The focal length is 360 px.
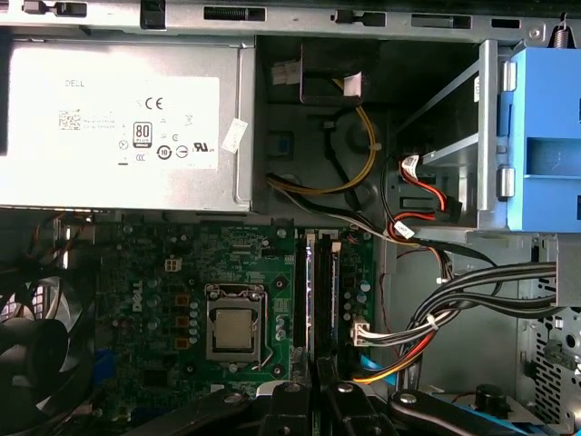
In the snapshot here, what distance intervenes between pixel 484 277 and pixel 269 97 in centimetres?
21.2

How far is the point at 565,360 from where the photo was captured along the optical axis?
28.2 centimetres

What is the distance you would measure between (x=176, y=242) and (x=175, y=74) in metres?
0.17

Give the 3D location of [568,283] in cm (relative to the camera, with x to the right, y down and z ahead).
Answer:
(12.9, 2.8, 16.4)

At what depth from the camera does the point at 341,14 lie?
0.16 m

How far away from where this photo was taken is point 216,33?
0.524ft

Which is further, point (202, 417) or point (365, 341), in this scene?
point (365, 341)

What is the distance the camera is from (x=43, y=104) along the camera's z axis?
165mm

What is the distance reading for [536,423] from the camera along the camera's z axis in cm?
28.1

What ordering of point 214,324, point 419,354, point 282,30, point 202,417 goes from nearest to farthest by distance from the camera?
point 202,417 < point 282,30 < point 419,354 < point 214,324

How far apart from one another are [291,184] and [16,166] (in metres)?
0.18

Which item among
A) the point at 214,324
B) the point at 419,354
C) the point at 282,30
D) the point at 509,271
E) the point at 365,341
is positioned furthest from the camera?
the point at 214,324

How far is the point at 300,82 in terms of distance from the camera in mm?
170

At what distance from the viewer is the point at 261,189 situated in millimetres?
235

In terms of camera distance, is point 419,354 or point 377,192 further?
point 377,192

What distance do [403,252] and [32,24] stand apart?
295mm

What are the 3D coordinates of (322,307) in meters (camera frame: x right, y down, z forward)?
(0.027, 0.069, 0.295)

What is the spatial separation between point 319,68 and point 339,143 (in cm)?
15.3

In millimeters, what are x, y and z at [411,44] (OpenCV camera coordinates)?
(57, -83, 167)

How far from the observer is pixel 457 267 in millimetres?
263

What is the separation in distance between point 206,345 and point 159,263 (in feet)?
0.26

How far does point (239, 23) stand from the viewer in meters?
0.16

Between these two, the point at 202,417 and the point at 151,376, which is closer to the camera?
the point at 202,417
